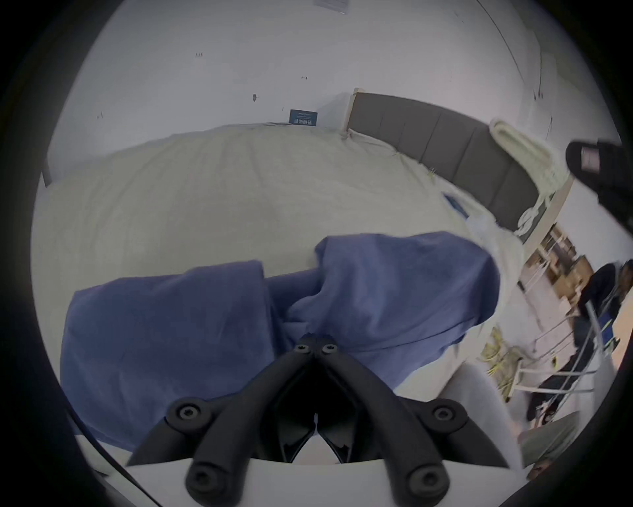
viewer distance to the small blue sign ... 94 centimetres.
